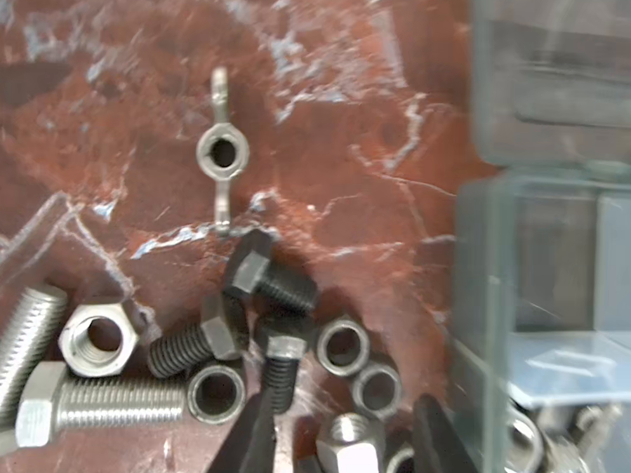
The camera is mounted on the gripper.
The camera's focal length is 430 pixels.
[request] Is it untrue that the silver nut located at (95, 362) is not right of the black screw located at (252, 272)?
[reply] no
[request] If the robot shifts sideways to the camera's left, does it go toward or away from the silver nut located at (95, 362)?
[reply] toward
